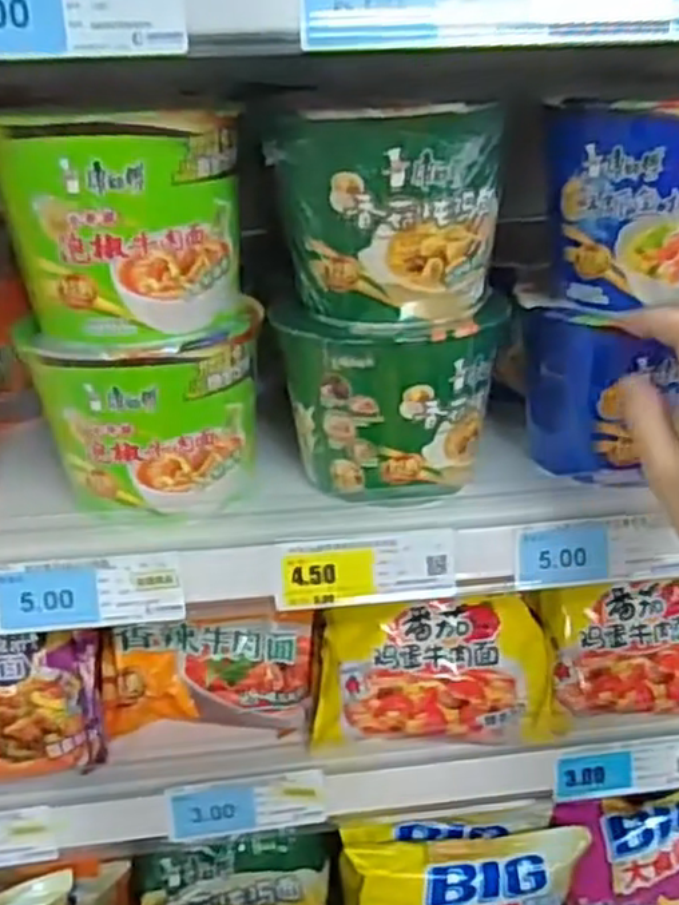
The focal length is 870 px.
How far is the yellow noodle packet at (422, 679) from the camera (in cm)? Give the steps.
Opposite edges: (317, 678), (552, 665)
True size ≈ 15.6 cm
Size in pixels = √((552 - 317)² + (678 - 665)²) = 235 px
Distance from the camera = focal length · true size / size in pixels = 870 · 15.6 / 235 = 57.8 cm
